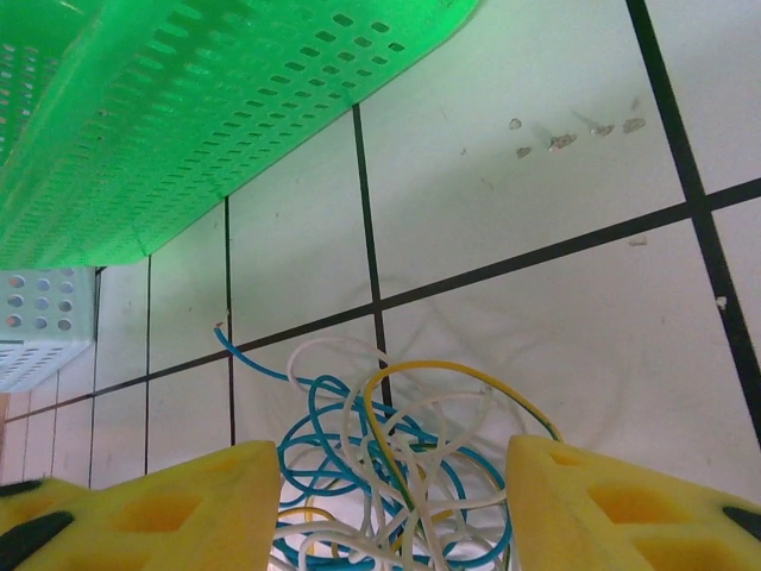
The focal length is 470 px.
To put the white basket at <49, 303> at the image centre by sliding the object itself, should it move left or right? Right.
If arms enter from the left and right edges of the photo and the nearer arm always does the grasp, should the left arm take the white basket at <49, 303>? Yes.
